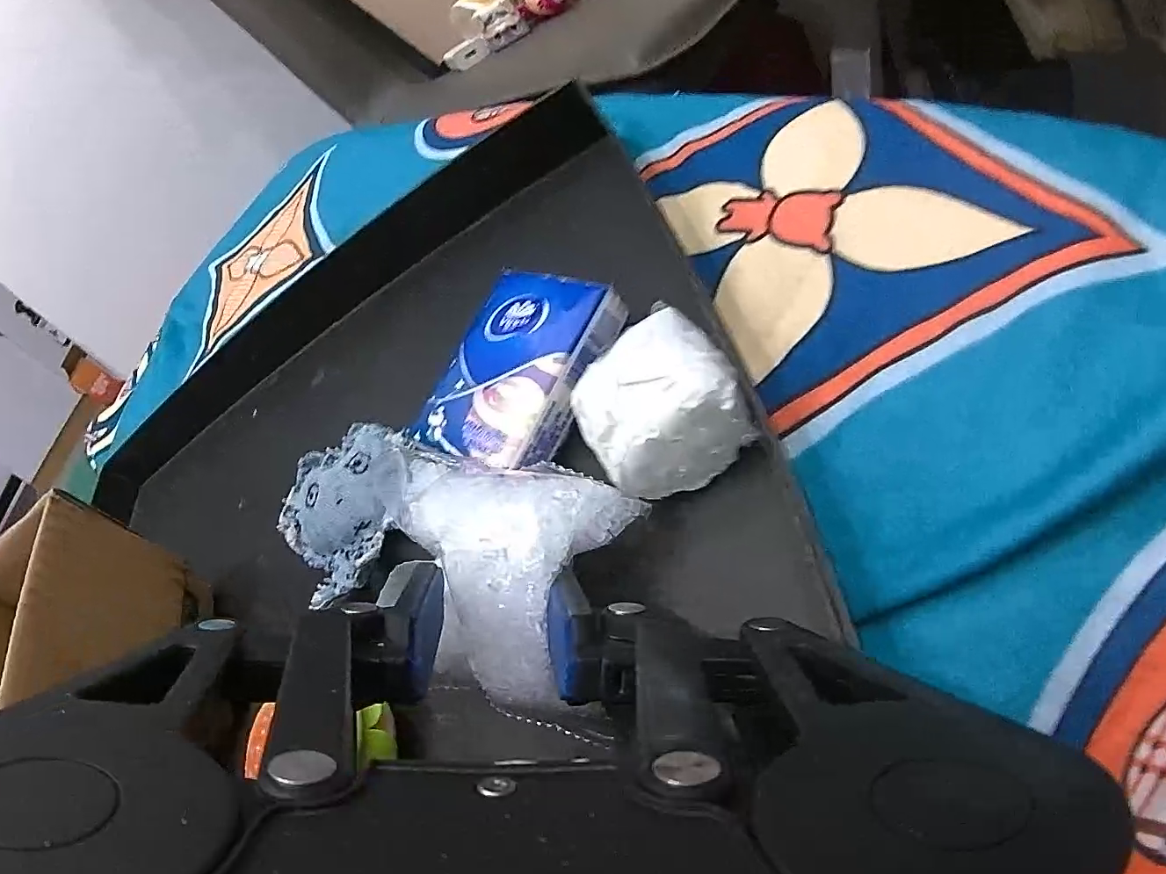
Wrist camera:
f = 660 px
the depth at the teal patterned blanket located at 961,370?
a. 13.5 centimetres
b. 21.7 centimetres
a

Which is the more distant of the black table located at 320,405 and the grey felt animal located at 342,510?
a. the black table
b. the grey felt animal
a

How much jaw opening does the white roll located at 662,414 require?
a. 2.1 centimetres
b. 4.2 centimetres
b

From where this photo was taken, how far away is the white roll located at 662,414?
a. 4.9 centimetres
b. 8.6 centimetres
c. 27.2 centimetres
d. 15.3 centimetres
d

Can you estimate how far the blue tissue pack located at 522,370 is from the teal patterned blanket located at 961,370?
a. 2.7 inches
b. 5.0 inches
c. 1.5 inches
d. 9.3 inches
b

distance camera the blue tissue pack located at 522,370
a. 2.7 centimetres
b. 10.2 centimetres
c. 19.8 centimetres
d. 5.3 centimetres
c

